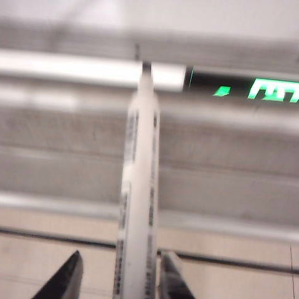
1. how far away is the tray located at (36,61) from the camera in this shot
A. 145.6 cm
B. 14.3 cm
C. 30.9 cm
D. 67.1 cm
B.
2. Range to the spot at pixel (148,284)?
A. 17.9 cm
B. 4.8 cm
C. 9.3 cm
C.
3. How far away from the viewer does the spot at pixel (27,40) sit?
A. 25.9 cm
B. 13.0 cm
B.
4. What's the distance from my viewpoint to the marker located at (139,187)?
A. 10.8 cm
B. 18.0 cm
A.
5. Tell me the distance from the viewpoint to the spot at pixel (217,106).
A. 14.4 cm
B. 28.5 cm
A.
6. Tell me the distance from the viewpoint to the spot at pixel (132,91).
A. 14.7 cm
B. 6.8 cm
A.
